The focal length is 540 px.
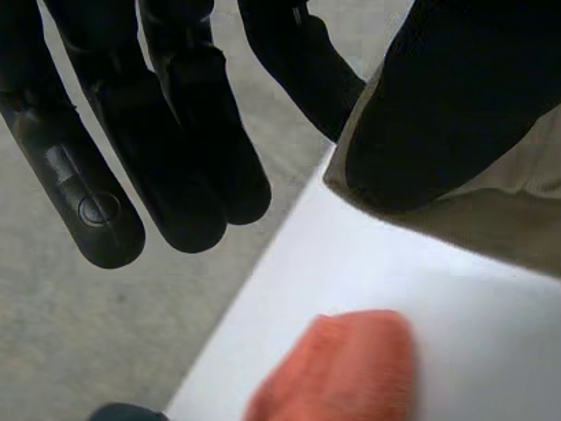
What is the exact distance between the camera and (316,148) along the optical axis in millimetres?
594

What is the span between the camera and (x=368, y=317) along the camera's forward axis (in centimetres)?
28.5

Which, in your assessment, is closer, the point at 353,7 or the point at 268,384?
the point at 268,384

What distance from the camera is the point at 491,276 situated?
25.2 centimetres

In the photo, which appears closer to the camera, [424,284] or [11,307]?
[424,284]

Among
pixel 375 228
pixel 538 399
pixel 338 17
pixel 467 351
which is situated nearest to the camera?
pixel 538 399

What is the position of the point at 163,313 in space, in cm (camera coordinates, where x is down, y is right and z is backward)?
(10.5, -11.9, -53.9)

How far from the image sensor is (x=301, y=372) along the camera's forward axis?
1.004ft

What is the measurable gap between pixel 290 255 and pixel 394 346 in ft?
0.829

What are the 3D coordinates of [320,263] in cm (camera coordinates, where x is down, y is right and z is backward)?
(4.3, 3.1, -42.7)

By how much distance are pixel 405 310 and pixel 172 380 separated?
0.332m

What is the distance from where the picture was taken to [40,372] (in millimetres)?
499

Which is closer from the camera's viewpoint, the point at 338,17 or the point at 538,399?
the point at 538,399

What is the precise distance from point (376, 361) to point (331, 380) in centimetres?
2.8

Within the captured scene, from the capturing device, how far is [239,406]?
0.393 metres

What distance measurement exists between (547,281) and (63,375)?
0.449 meters

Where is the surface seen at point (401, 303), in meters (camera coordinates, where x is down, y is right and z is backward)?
(0.052, 0.067, -0.299)

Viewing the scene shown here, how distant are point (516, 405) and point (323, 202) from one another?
1.070ft

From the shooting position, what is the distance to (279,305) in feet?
1.475

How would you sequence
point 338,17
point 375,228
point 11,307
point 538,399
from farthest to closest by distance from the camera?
point 338,17 > point 11,307 > point 375,228 > point 538,399

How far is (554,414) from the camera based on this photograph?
7.23 inches

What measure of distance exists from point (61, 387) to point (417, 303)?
1.258 ft

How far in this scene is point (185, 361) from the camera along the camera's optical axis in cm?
54.6
